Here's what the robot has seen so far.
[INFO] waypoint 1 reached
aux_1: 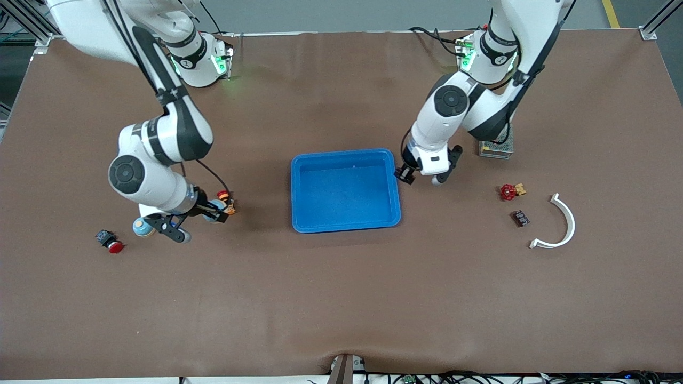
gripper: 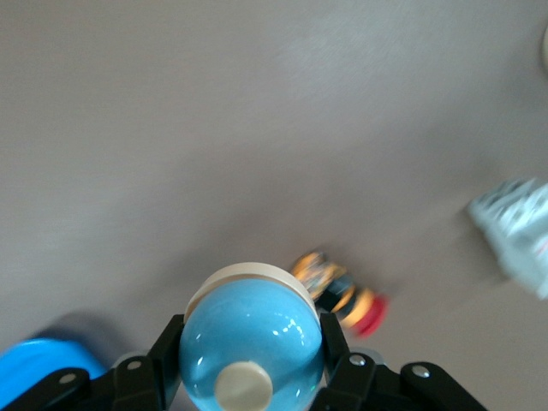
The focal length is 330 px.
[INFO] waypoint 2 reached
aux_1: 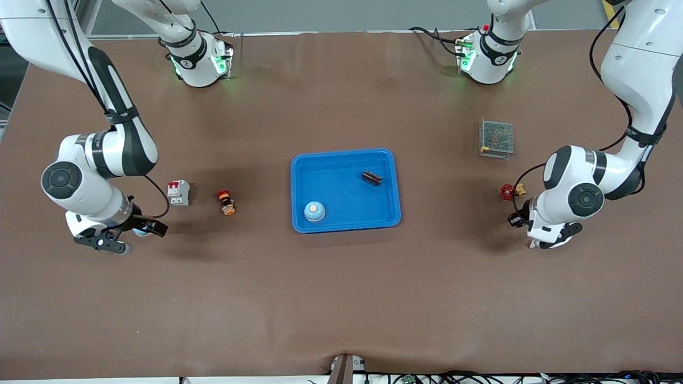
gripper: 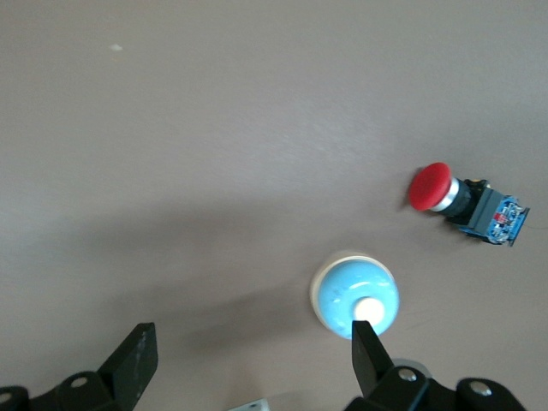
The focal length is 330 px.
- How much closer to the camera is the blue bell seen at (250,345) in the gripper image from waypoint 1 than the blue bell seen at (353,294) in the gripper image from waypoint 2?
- 119 mm
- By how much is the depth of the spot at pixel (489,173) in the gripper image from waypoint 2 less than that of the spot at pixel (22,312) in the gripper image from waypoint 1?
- 40 mm
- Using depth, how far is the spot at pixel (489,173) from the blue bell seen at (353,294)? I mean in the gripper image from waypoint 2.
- 152 mm
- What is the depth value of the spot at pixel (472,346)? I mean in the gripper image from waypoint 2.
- 274 mm
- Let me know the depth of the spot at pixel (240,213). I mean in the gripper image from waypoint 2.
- 253 mm
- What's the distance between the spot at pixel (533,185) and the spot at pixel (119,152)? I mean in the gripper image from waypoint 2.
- 328 mm
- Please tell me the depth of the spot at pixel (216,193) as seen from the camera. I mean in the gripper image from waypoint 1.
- 274 mm
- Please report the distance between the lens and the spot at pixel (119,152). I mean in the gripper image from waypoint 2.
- 243 mm
